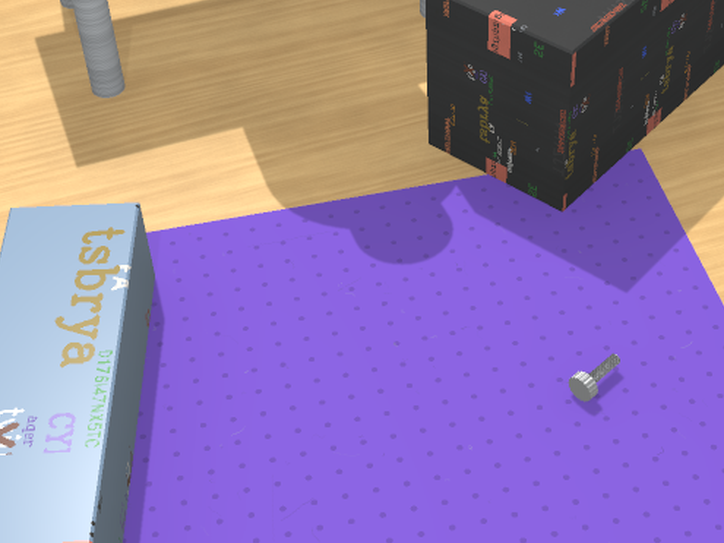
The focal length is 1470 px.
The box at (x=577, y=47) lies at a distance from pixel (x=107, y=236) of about 16.9 centimetres.
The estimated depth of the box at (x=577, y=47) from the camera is 49.4 centimetres.
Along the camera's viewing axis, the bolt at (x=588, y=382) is 47.2 centimetres out.
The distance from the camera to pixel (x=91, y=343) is 45.7 centimetres.
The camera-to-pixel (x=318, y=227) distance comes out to 54.4 centimetres.
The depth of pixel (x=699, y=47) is 57.4 centimetres.
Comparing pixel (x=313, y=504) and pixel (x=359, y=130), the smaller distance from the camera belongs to pixel (x=313, y=504).
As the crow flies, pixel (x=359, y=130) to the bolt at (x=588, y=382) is 16.2 centimetres.
